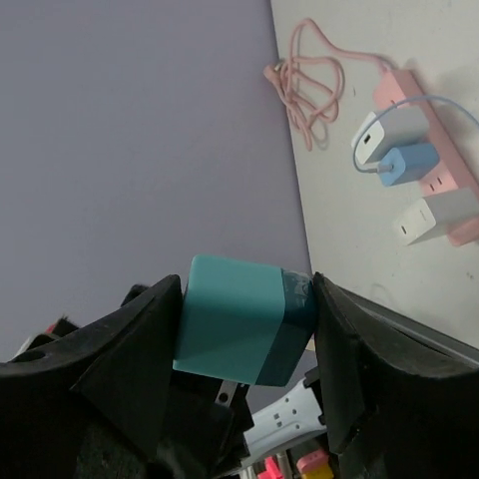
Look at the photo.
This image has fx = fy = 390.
To slide the white adapter at (430,217) away from the centre of the photo, which side of it should I push, right or left?
A. left
B. right
Answer:
A
If only the left half of the picture were kept, would the white adapter at (430,217) be cropped out?
A. yes
B. no
Answer:
A
Mirror this picture across its horizontal midline: is the plug at (408,164) now left or right of centre?
A. left
B. right
Answer:
B
